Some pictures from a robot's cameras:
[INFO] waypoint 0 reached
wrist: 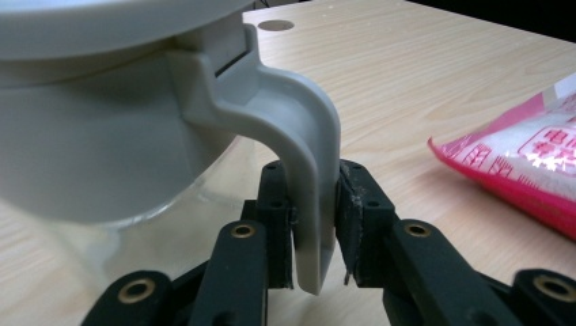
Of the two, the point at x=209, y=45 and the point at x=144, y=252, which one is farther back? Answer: the point at x=144, y=252
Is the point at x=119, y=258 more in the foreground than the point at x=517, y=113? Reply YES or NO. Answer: YES
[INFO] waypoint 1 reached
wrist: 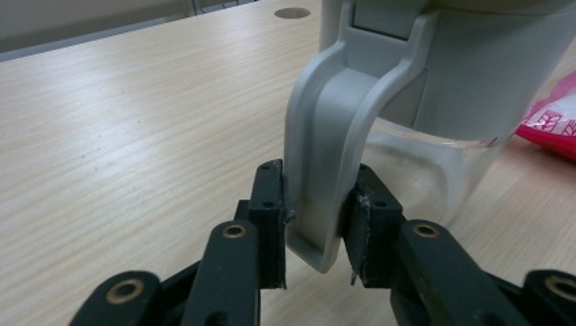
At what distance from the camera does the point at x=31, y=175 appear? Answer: 17.8 centimetres
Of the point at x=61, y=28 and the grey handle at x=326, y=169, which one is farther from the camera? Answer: the point at x=61, y=28
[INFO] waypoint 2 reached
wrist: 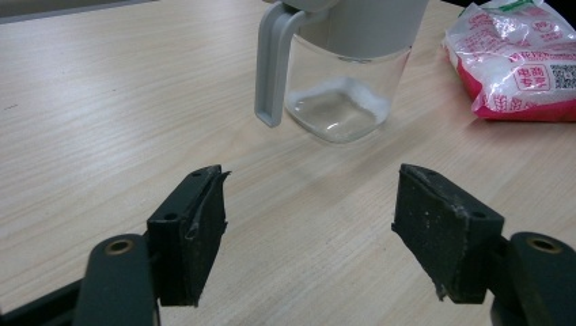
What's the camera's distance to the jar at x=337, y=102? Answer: 19.6 centimetres
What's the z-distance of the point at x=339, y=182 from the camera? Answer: 19.3 centimetres
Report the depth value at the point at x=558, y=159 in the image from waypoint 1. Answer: 17.8 centimetres
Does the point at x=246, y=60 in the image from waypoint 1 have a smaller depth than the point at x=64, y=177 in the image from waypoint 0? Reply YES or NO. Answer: NO
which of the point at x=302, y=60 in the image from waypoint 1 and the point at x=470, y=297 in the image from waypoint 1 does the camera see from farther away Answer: the point at x=302, y=60 in the image from waypoint 1
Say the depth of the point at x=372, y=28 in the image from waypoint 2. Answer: 16.1 centimetres
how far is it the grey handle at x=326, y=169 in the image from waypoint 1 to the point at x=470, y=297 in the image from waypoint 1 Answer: 4.2 centimetres
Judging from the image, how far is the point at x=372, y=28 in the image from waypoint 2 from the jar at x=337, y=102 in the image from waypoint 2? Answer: 5.0 centimetres
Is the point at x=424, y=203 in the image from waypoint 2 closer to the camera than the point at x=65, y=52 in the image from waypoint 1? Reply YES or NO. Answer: YES
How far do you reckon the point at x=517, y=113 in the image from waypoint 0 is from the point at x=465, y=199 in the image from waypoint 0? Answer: 6.3 centimetres
